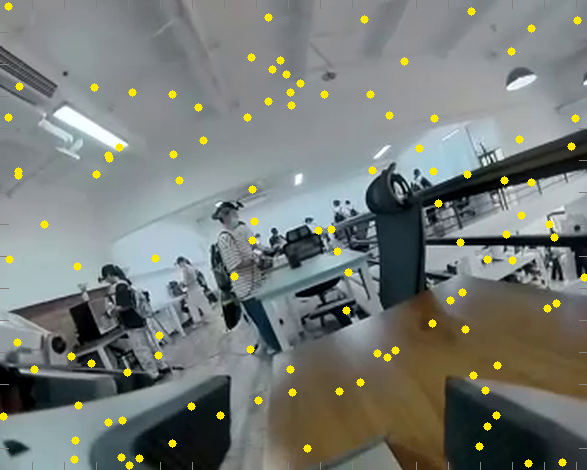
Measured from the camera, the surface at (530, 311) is 0.3 metres away.
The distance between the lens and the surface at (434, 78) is 4.1 metres.
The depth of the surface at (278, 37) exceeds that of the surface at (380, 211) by 2.0 metres.
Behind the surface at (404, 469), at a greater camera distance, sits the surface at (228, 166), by 3.9 metres.
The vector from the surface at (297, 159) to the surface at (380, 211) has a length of 3.4 metres.
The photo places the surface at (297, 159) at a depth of 4.2 metres.
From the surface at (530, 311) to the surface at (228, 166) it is 4.3 metres.
